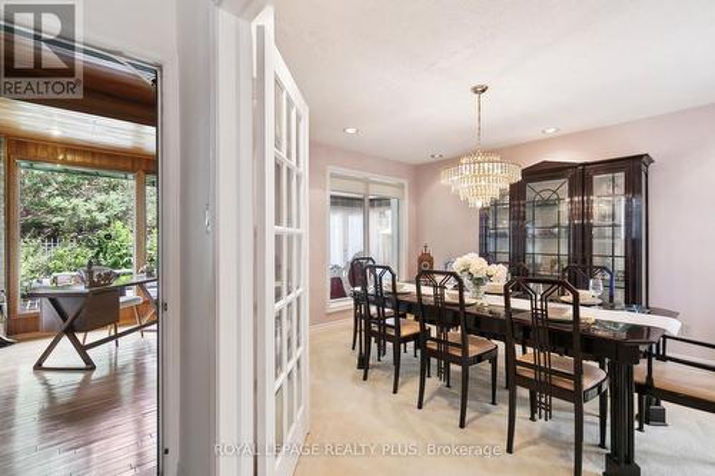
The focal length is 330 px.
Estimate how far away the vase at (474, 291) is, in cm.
274.6
